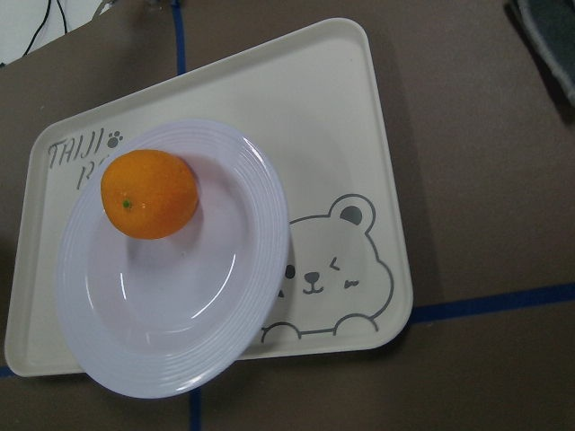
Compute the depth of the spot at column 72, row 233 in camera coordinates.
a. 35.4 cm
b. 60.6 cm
a

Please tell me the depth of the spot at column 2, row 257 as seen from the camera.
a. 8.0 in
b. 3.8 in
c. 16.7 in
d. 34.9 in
c

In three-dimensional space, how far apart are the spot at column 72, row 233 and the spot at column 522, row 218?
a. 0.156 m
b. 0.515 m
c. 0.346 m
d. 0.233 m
c

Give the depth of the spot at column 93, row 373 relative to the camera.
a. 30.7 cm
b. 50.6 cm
a

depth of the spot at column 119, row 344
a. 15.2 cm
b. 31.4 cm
b

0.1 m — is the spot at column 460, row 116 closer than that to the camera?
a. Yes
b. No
b

